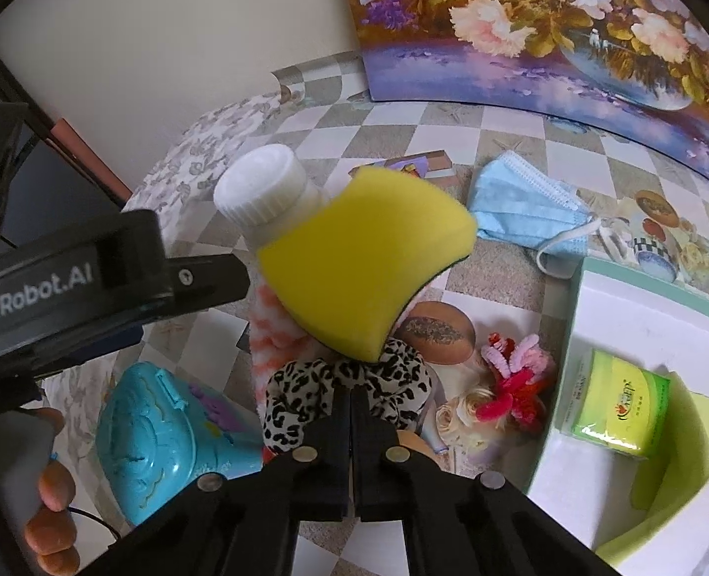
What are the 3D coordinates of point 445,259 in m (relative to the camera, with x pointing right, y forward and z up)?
(0.042, 0.137, 0.014)

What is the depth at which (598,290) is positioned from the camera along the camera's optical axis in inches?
5.92

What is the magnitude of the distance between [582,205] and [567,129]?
0.13 metres

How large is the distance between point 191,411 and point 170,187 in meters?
0.43

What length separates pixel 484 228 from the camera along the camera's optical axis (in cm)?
19.1

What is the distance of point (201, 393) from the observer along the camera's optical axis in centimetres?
16.4

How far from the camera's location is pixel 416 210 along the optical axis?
0.448 feet

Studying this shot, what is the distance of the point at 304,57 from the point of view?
40.0 centimetres

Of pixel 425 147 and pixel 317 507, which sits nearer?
pixel 317 507

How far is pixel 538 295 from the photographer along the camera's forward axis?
0.17 m

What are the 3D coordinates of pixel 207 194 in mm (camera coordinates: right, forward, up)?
(-188, 350, 125)

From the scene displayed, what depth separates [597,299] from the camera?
14.9 cm

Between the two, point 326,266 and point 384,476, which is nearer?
point 384,476

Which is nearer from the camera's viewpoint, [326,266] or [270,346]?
[326,266]

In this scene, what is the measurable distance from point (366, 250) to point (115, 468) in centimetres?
17.4

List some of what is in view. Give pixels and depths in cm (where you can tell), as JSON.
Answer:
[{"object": "blue face mask", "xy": [524, 207], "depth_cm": 17.4}, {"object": "orange-white fuzzy cloth", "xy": [271, 331], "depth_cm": 16.7}, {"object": "leopard-print scrunchie", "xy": [307, 392], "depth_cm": 12.9}, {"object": "green tissue pack", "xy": [613, 405]}, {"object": "yellow sponge", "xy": [365, 261], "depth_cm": 12.9}, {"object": "white tray", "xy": [603, 311], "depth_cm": 14.5}]

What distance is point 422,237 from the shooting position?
5.17 inches
